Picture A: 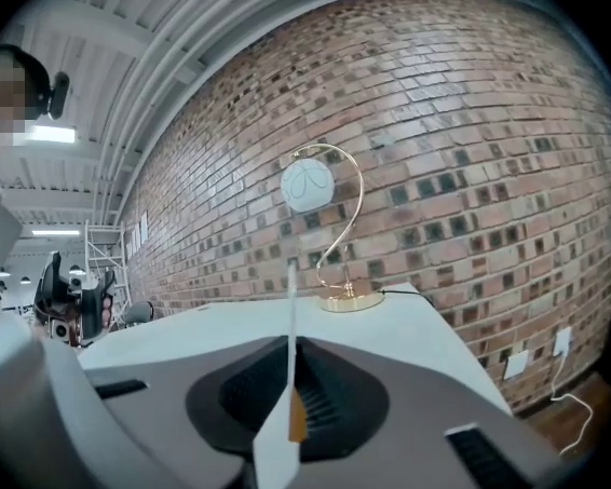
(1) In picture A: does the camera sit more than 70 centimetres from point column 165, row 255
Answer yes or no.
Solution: Yes.
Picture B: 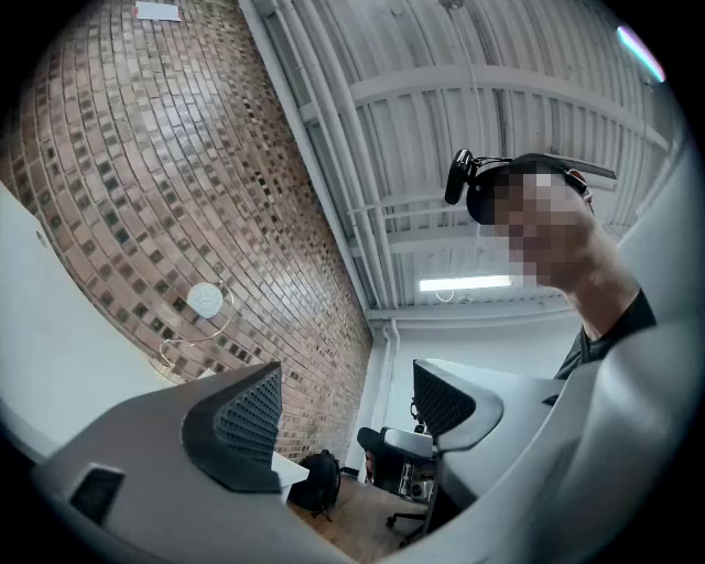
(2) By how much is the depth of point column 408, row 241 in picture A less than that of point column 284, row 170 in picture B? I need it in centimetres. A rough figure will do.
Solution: 66 centimetres.
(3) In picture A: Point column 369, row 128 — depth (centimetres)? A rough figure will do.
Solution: 44 centimetres.
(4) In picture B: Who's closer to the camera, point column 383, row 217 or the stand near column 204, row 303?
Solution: The stand near column 204, row 303.
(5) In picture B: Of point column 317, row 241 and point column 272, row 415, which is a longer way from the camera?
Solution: Point column 317, row 241.
